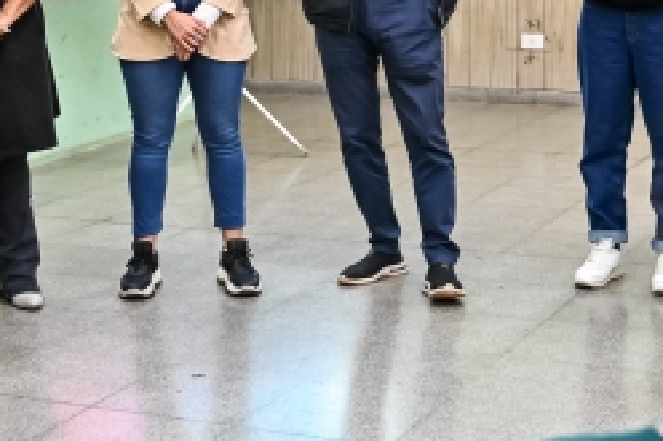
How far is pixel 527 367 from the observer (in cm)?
396

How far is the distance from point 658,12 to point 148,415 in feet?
5.86

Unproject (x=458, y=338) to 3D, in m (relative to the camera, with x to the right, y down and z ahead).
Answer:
(0.32, 0.29, 4.21)

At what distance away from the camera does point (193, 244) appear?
5.36 m

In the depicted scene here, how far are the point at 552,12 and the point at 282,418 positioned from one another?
5043 millimetres

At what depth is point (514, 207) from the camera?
5.84m

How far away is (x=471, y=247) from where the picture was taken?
206 inches

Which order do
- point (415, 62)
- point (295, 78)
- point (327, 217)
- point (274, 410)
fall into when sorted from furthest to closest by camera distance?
point (295, 78), point (327, 217), point (415, 62), point (274, 410)

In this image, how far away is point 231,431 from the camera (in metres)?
3.56

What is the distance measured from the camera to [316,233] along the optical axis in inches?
215

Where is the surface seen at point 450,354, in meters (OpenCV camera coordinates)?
(0.29, 0.32, 4.07)

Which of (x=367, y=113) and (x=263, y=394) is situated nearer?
(x=263, y=394)

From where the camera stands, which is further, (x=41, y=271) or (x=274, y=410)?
(x=41, y=271)

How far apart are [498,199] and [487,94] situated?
2630 mm

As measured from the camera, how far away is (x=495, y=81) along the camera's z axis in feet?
28.0

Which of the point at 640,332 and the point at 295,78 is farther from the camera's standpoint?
the point at 295,78

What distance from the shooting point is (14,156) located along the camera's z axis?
14.8 ft

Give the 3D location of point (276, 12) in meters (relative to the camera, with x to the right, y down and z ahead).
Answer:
(-0.29, -1.12, 8.94)

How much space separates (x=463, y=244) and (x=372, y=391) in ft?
5.08

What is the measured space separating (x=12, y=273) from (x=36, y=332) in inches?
12.7

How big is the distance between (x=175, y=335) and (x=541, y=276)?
1.13m

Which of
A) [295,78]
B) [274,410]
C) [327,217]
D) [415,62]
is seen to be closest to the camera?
[274,410]

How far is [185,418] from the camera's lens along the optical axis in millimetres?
3653
